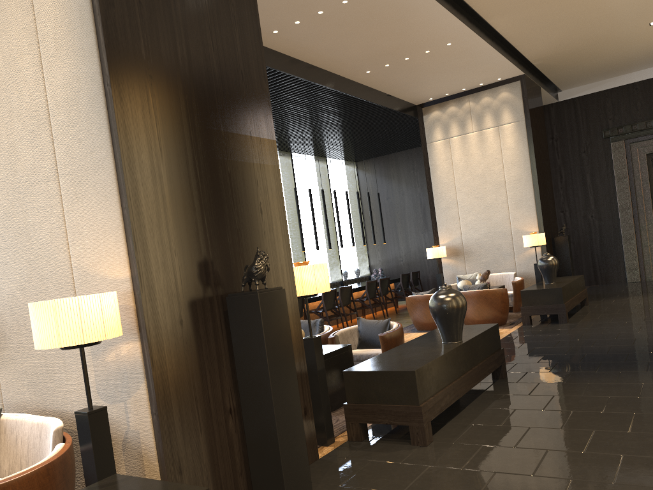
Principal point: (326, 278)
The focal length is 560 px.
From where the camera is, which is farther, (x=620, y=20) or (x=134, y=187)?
(x=620, y=20)

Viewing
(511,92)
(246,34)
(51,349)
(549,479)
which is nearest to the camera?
(549,479)

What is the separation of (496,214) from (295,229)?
458 centimetres

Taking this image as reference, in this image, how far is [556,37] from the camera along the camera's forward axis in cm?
904

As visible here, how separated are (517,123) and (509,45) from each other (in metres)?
1.59

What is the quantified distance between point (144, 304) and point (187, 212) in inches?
23.1

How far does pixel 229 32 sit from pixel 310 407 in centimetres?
246

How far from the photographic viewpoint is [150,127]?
2.90 metres

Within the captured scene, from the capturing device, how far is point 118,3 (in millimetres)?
2803

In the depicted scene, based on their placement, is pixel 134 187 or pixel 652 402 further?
pixel 652 402

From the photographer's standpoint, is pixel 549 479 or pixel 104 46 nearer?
pixel 104 46

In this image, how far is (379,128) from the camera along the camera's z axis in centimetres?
1179

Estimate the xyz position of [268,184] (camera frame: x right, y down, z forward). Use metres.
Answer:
(-0.37, -0.61, 3.67)

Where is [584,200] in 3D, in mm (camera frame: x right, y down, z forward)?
(5730, -1742, 12541)

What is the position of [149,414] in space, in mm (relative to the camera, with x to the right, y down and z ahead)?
(-893, 685, 2848)

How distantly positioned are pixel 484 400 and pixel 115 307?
323cm

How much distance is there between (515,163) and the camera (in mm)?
10366

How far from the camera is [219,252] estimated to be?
323 cm

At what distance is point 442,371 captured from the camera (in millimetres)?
4181

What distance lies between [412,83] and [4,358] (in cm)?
815

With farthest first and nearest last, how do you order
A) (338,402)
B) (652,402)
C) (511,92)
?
(511,92), (338,402), (652,402)

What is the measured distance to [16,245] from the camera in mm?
3363

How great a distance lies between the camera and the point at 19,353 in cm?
346
